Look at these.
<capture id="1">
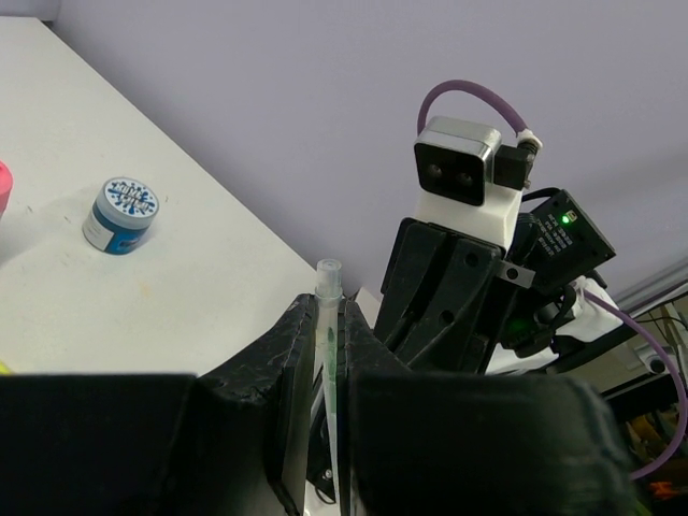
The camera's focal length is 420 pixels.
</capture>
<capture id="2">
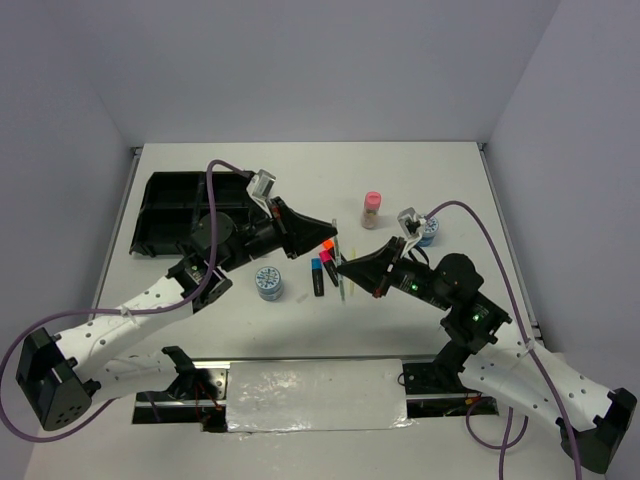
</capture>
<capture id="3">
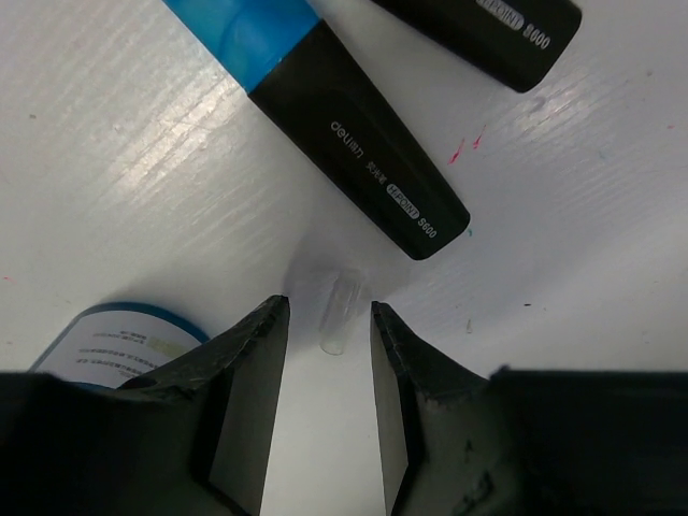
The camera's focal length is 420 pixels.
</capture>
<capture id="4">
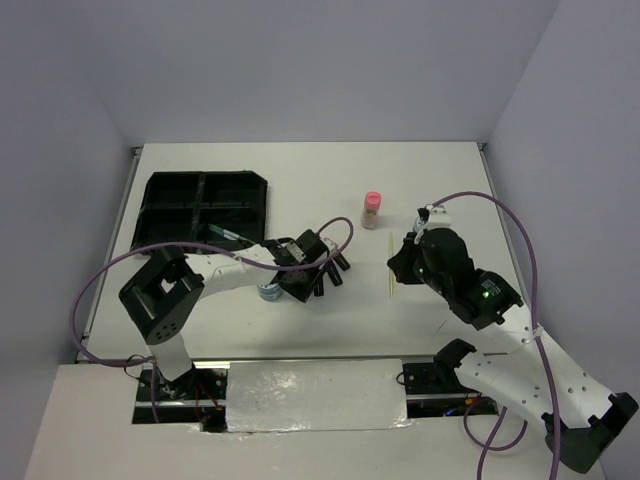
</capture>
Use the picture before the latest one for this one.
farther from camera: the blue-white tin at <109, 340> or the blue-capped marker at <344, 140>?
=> The blue-white tin
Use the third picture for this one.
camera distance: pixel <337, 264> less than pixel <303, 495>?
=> Yep
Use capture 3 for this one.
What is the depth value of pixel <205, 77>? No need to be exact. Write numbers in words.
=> Twelve centimetres
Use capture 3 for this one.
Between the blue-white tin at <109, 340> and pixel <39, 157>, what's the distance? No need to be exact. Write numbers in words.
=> Six centimetres
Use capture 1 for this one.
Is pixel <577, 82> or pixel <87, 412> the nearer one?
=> Pixel <87, 412>
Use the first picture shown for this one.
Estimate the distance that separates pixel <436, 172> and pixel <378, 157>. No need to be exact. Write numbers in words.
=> Forty-six centimetres
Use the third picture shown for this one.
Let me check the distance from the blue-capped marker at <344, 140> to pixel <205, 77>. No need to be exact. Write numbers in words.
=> Four centimetres
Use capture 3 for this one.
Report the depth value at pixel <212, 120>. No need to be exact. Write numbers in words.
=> Twelve centimetres
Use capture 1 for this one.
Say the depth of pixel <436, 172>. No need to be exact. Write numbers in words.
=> Twenty-four centimetres
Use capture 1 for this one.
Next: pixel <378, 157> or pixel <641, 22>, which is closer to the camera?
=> Pixel <641, 22>
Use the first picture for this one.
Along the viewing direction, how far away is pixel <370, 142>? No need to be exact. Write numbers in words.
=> Sixty-eight centimetres
